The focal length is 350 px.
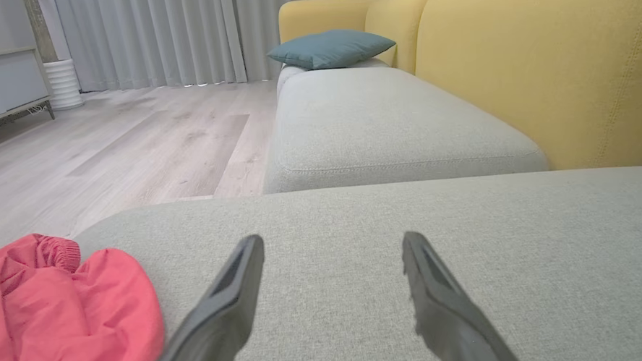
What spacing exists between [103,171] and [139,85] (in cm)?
240.4

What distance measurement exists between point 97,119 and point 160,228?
2.570m

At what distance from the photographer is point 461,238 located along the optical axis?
33.4 centimetres

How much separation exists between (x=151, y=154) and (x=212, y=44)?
2120 mm

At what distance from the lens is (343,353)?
22.9 cm

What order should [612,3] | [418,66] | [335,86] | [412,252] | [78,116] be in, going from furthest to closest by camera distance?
[78,116] → [418,66] → [335,86] → [612,3] → [412,252]

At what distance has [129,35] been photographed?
3492mm

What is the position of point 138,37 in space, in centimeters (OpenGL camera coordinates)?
(-173.9, 136.2, -350.1)

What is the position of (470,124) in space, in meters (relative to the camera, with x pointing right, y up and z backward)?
(0.315, 0.117, -0.747)

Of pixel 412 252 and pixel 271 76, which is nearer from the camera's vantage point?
pixel 412 252

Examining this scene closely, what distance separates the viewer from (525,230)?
0.340m

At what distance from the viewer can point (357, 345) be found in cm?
23.5

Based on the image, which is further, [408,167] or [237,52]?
[237,52]

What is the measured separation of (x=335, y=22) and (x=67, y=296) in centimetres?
279.3

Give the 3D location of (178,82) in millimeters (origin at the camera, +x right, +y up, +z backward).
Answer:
(-1437, 979, -3681)

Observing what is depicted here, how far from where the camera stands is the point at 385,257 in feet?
1.041

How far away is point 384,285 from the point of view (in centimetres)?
28.4

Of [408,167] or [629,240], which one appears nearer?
[629,240]

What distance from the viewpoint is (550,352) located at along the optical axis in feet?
0.708

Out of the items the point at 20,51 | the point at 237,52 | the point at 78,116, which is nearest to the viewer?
the point at 20,51

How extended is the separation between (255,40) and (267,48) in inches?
5.13

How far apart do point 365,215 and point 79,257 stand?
29.7 centimetres

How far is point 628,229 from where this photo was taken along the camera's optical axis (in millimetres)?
327
